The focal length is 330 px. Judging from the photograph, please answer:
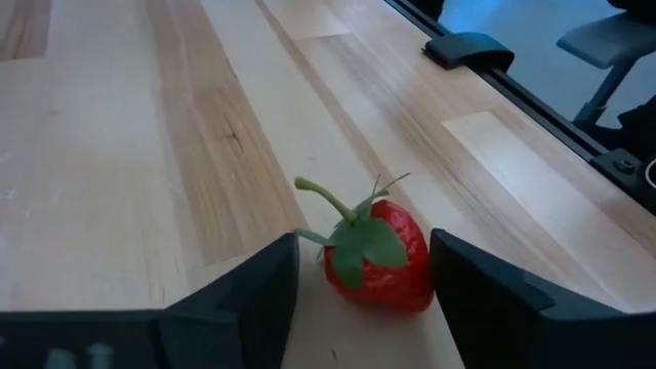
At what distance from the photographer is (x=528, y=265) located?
12.1 centimetres

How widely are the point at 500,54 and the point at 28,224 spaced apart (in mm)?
262

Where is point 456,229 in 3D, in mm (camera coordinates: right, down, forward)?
(48, 16, 128)

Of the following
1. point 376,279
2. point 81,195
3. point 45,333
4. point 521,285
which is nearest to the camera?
point 45,333

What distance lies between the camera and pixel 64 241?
0.361 feet

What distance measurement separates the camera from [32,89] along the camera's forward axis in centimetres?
15.9

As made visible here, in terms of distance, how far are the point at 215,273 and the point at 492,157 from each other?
13.2cm

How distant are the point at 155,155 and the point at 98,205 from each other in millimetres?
29

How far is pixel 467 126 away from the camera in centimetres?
17.2

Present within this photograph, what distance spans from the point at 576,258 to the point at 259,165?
0.129 m

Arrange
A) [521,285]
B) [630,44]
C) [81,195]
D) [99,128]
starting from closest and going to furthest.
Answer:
[521,285], [81,195], [99,128], [630,44]

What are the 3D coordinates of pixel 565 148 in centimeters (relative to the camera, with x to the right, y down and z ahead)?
(12.0, -2.1, 16.8)

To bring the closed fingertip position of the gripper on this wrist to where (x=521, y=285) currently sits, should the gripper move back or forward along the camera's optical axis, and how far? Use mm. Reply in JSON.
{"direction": "back", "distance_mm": 43}

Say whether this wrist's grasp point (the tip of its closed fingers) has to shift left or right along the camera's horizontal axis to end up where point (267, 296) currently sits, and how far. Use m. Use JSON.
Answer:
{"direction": "left", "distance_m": 0.024}

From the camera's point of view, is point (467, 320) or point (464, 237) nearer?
point (467, 320)

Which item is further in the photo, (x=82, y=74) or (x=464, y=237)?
(x=82, y=74)

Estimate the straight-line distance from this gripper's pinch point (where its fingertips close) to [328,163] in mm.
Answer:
48

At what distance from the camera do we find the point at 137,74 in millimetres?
175

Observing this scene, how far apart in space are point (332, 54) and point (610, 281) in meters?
0.178

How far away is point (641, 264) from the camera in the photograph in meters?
0.126

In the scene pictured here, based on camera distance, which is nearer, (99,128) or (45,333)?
(45,333)

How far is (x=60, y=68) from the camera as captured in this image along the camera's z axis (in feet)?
0.566

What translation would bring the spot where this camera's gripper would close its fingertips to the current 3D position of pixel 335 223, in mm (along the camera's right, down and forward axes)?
(-9, -6, 15)

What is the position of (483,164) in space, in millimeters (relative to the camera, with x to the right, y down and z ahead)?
(71, -11, 154)

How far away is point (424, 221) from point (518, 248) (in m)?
0.036

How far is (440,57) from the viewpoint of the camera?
0.694ft

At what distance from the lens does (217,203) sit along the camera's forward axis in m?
0.126
